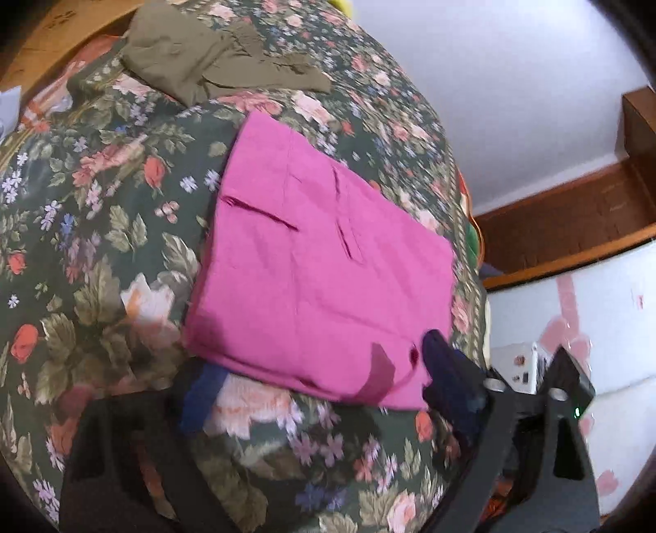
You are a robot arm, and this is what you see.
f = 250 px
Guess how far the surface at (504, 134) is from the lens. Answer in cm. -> 134.8 cm
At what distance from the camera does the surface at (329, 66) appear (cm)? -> 43.2 cm
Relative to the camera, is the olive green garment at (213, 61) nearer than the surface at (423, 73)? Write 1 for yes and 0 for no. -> 1
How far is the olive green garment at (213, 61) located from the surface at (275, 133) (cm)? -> 24.3 cm
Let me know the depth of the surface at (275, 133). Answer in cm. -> 17.9 cm
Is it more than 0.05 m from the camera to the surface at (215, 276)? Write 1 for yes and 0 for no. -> 1
